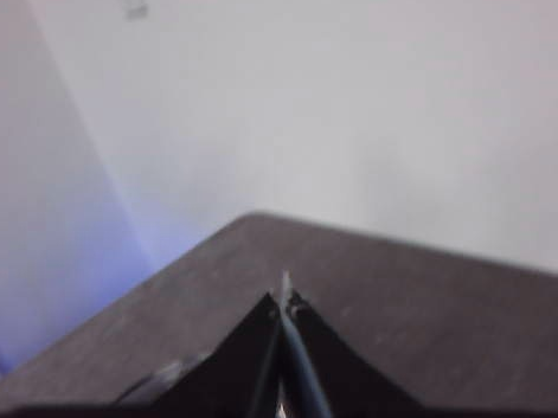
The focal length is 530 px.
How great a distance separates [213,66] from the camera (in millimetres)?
1070

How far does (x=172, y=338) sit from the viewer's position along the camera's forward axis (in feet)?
2.850

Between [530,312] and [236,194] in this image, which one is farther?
[236,194]

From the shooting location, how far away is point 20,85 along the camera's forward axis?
1417mm

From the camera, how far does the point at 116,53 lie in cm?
129.4

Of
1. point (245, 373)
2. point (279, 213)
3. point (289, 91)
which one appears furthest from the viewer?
point (279, 213)

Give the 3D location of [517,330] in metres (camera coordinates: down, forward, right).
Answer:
(0.158, 0.696, 0.309)

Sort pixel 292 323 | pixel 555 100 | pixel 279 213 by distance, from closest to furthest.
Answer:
pixel 292 323 < pixel 555 100 < pixel 279 213

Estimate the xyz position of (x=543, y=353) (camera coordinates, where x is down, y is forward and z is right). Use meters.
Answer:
(0.175, 0.651, 0.320)

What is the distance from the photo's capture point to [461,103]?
0.744 m

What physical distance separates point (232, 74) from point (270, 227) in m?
0.324

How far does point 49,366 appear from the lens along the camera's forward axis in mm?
885

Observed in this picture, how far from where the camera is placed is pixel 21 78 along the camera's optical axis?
4.636ft

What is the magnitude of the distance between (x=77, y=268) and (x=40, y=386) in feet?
2.640

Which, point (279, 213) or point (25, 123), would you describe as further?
point (25, 123)

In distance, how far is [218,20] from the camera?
0.995m

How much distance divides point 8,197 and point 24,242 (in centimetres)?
13.4

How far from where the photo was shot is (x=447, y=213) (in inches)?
33.64

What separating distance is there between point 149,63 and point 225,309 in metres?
0.629

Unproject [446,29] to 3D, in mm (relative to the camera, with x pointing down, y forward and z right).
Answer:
(-239, 706, 222)

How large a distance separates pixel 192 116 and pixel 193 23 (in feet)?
0.730

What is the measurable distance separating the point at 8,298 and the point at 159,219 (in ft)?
1.496
